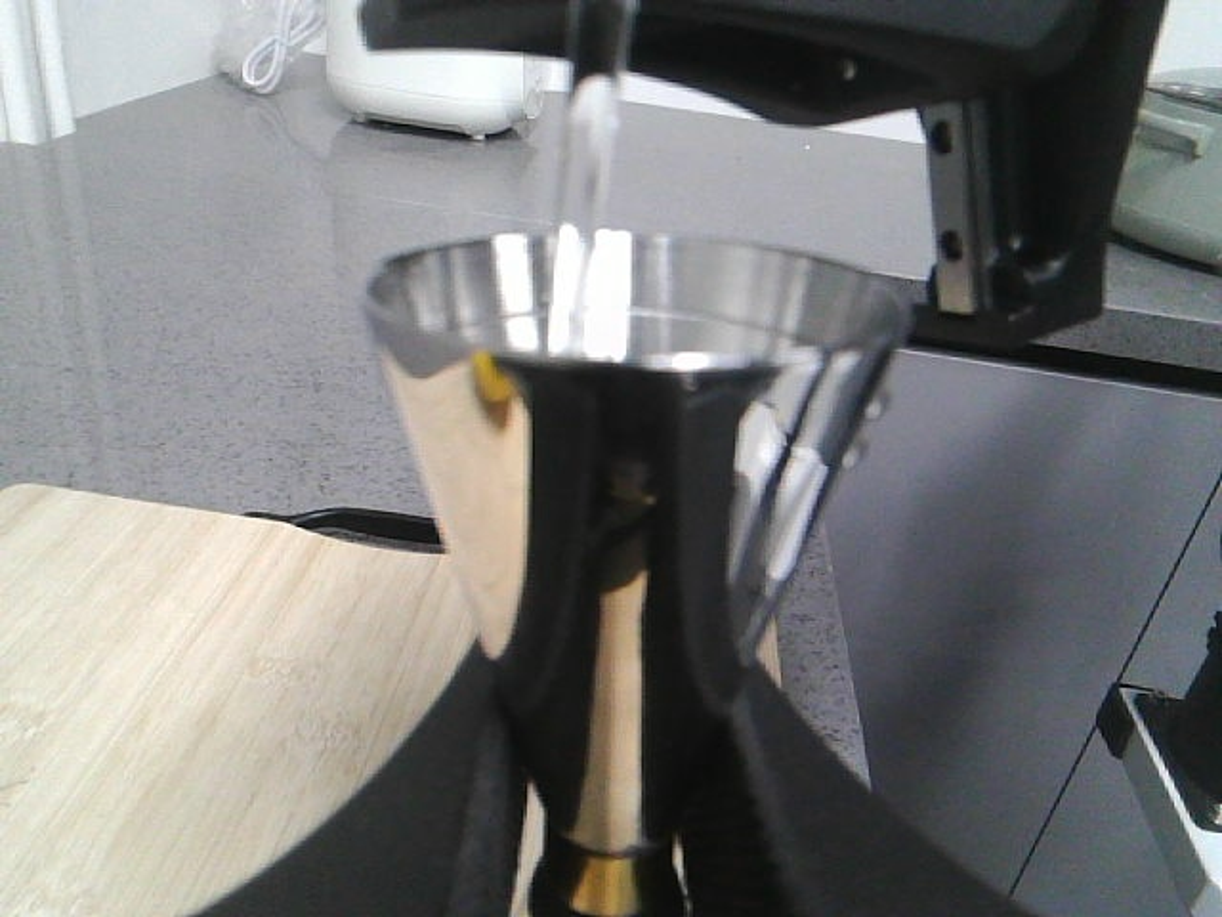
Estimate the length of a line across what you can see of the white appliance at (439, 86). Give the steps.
Real size ~ 20.9 cm
Opposite edges: (327, 48), (533, 118)
Size in pixels = sqrt((533 - 327)**2 + (118 - 48)**2) = 218 px
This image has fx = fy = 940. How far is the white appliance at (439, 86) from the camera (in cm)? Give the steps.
Distance = focal length * real size / size in pixels = 940 * 20.9 / 218 = 90.1 cm
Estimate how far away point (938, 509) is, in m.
0.85
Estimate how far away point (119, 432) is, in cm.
41.3
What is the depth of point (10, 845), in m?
0.22
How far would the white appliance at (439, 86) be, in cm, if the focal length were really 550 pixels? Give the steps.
Distance = focal length * real size / size in pixels = 550 * 20.9 / 218 = 52.7 cm
